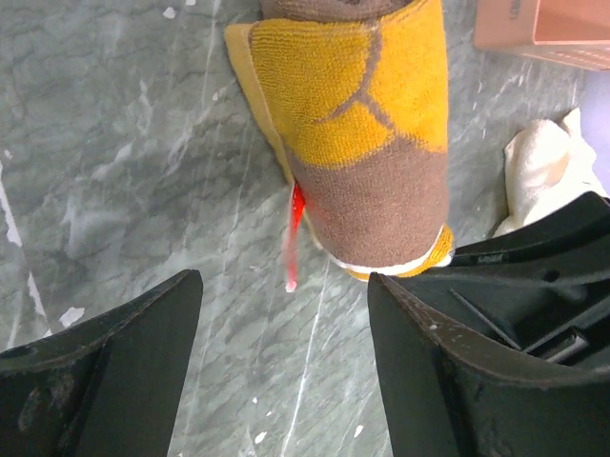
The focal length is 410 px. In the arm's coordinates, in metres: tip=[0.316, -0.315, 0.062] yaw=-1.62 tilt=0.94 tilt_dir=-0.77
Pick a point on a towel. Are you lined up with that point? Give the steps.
Towel: at (338, 64)
Going straight down, the gripper lands at: (205, 247)
Offset right in the image ~ 0.022 m
Offset up in the image ~ 0.075 m
Image right, in the arm's axes = (cos(yaw), sin(yaw)) = (cos(-1.62), sin(-1.62)) = (-0.049, -0.999)
Image up, in the arm's axes = (-sin(yaw), cos(yaw)) = (0.999, -0.049)
Move = offset right * image right + offset up * image up = 0.022 * (-0.049, -0.999) + 0.075 * (0.999, -0.049) = (0.074, -0.026) m
Target = tip + move = (0.316, -0.315) + (0.074, -0.026) = (0.390, -0.341) m
Length of the move = sqrt(0.074**2 + (-0.026)**2) = 0.078 m
Lined up (within 0.02 m)? 0.078 >= 0.02, so no
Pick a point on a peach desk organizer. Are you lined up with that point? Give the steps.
Peach desk organizer: at (588, 33)
Going straight down, the gripper lands at: (205, 247)
Offset right in the image ~ 0.271 m
Offset up in the image ~ 0.123 m
Image right, in the arm's axes = (cos(yaw), sin(yaw)) = (cos(-1.62), sin(-1.62)) = (-0.049, -0.999)
Image up, in the arm's axes = (-sin(yaw), cos(yaw)) = (0.999, -0.049)
Move = offset right * image right + offset up * image up = 0.271 * (-0.049, -0.999) + 0.123 * (0.999, -0.049) = (0.110, -0.277) m
Target = tip + move = (0.316, -0.315) + (0.110, -0.277) = (0.426, -0.592) m
Length of the move = sqrt(0.110**2 + (-0.277)**2) = 0.298 m
Lined up (within 0.02 m)? 0.298 >= 0.02, so no
